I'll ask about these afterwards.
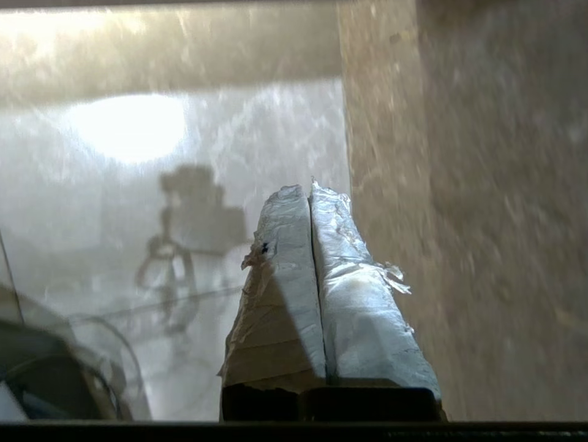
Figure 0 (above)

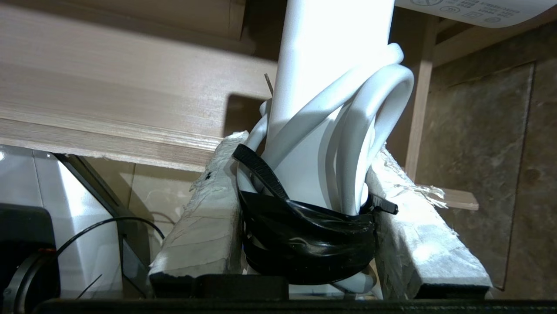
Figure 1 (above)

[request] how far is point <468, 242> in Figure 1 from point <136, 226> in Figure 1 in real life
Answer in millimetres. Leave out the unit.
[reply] 563
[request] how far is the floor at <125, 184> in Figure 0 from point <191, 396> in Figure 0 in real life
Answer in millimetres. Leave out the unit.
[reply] 408
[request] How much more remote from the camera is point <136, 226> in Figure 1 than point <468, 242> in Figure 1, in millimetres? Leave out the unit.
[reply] 105
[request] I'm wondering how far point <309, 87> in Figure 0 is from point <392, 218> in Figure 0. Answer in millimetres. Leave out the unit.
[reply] 267
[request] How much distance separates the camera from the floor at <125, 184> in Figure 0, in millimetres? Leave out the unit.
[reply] 615
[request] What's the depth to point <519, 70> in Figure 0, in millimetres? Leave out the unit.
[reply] 380
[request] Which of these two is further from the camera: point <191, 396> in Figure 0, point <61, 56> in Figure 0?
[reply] point <191, 396> in Figure 0
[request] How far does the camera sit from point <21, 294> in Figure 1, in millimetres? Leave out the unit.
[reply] 428
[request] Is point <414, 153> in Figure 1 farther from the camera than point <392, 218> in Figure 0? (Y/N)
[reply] N
